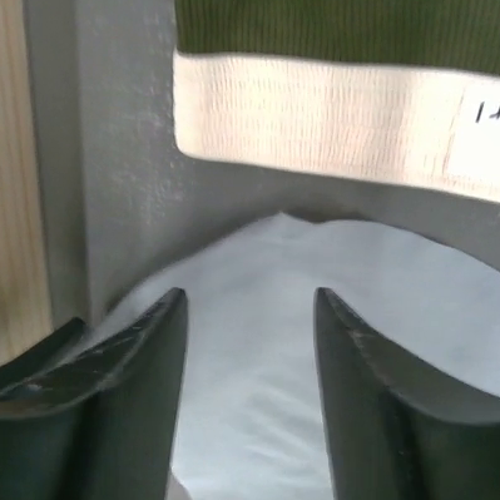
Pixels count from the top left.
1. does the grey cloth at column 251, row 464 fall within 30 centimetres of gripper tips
yes
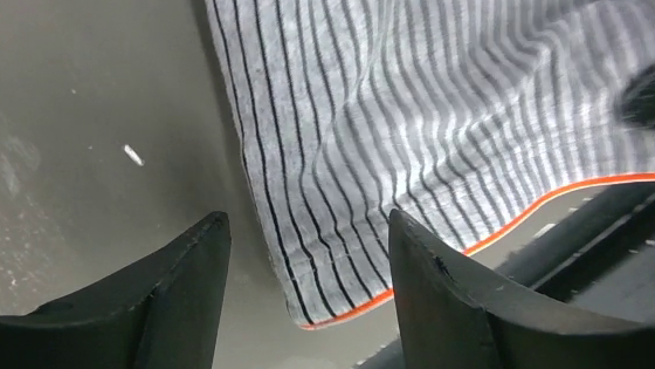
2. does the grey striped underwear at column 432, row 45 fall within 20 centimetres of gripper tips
yes
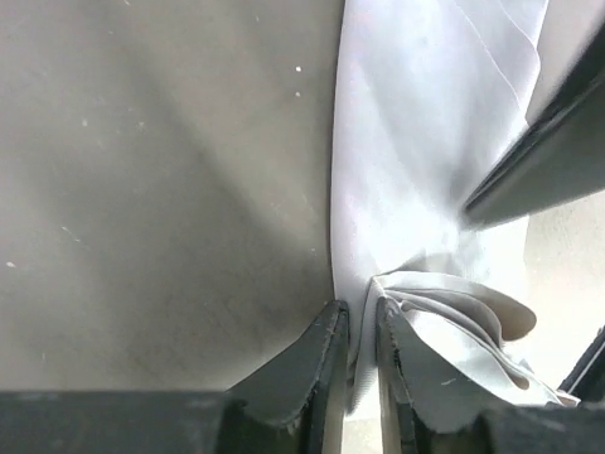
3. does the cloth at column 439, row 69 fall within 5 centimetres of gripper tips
no
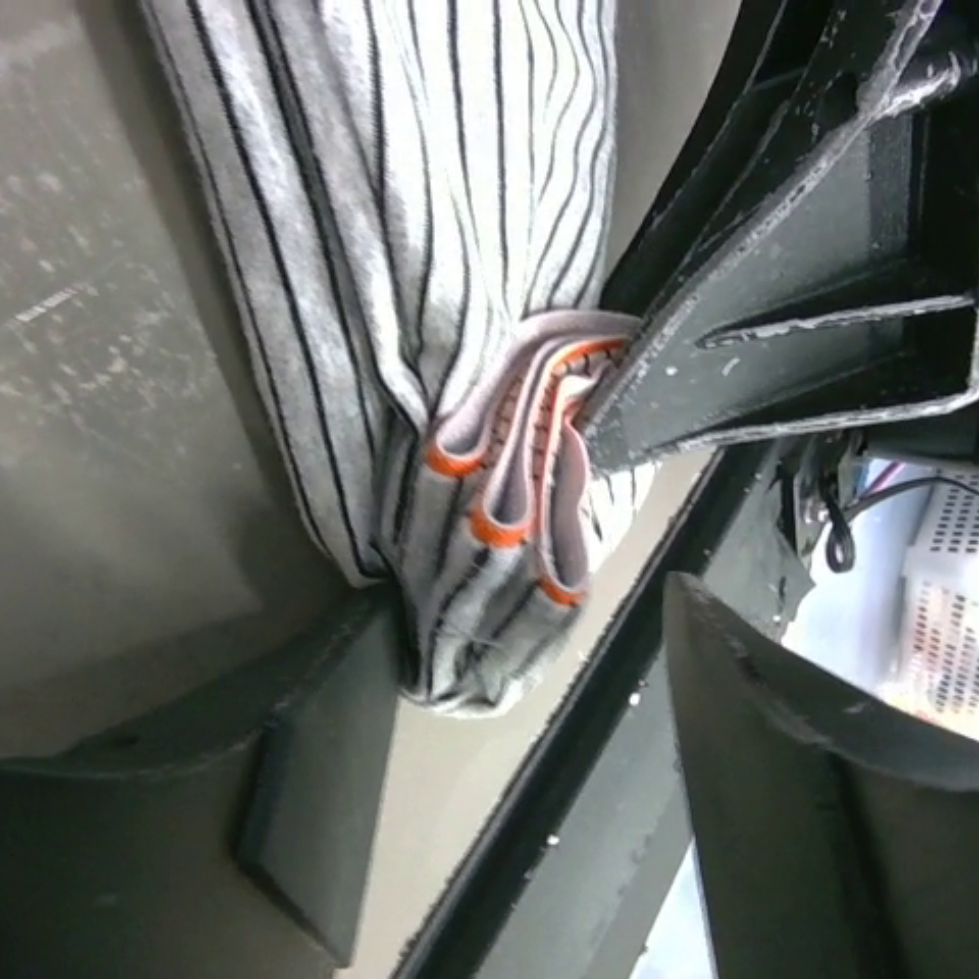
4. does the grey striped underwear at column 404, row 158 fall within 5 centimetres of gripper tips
no
